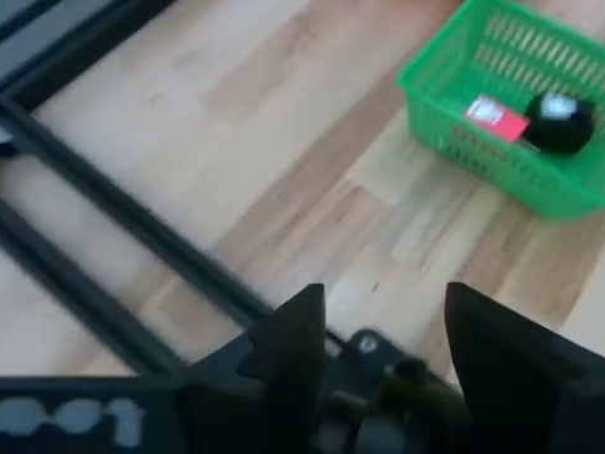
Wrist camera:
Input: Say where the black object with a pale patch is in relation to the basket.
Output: Inside the basket.
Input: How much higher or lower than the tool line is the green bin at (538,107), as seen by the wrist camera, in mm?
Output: up by 40
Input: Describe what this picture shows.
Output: A blurry view past dark gripper fingers shows a light wood-patterned surface with black rails on the left and a green basket at the upper right holding a red-and-white item and a black object.
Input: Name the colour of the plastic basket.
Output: The plastic basket is green.
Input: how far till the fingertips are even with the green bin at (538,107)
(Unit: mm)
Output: 194
